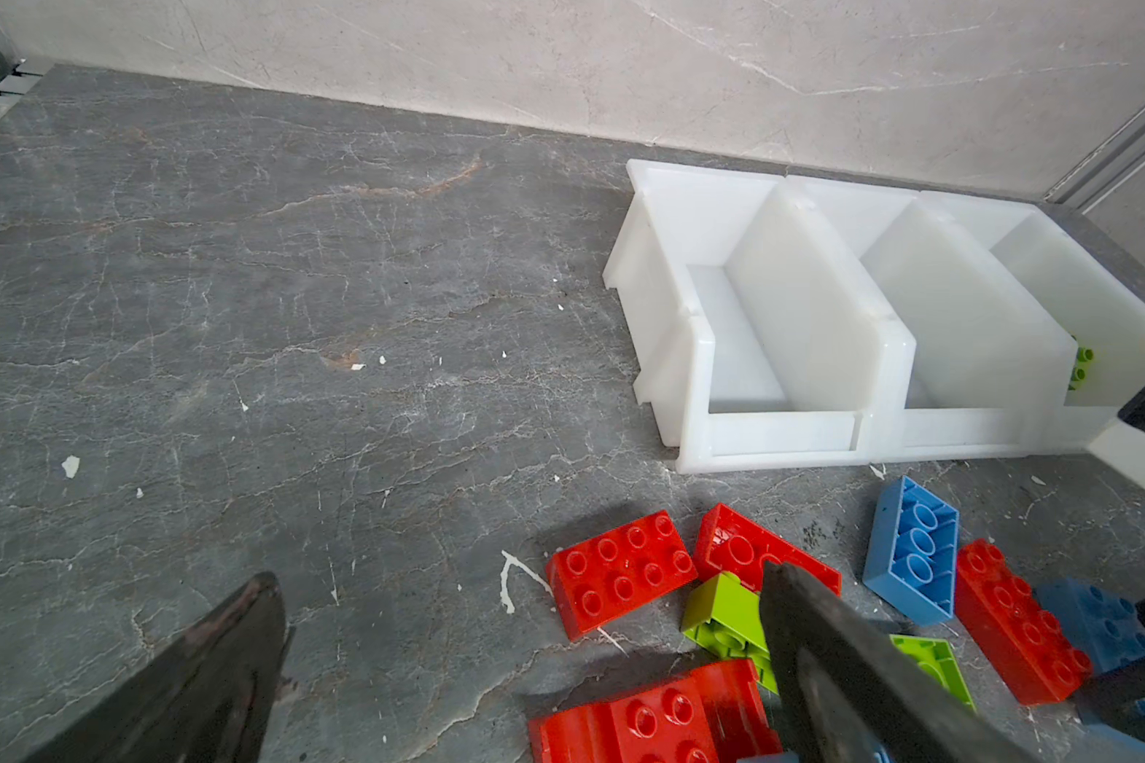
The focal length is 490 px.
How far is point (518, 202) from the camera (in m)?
0.399
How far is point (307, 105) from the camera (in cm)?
42.4
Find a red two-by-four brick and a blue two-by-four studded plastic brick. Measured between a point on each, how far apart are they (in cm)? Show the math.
Red two-by-four brick: at (1042, 668), depth ≈ 23.6 cm
Blue two-by-four studded plastic brick: at (911, 562), depth ≈ 25.6 cm
Difference across the image ≈ 6.1 cm
Depth difference = 25.6 - 23.6 = 2.0 cm
Straight-line distance = √(difference across the image² + depth difference²) = √(6.1² + 2.0²) = 6.4 cm
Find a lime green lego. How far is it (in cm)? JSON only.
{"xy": [721, 622], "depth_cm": 20.4}
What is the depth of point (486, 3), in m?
0.427
